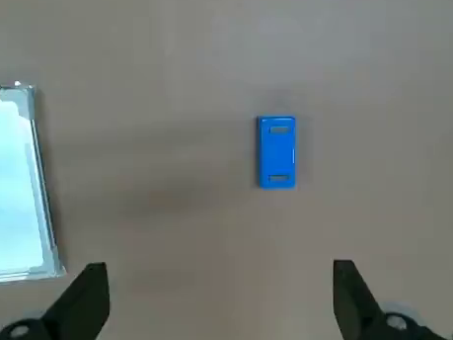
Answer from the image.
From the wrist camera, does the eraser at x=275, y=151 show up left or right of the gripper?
Right.

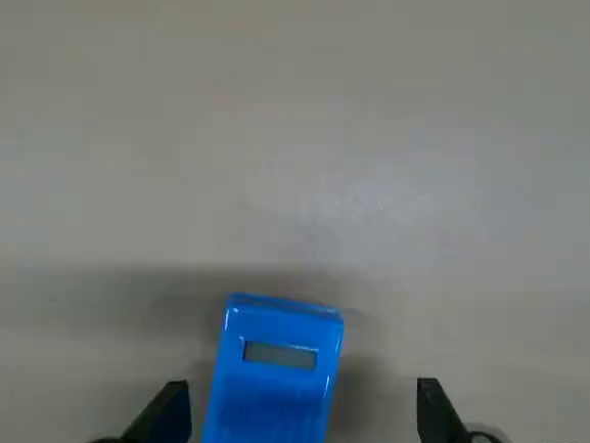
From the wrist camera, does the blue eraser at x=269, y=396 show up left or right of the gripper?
Left.

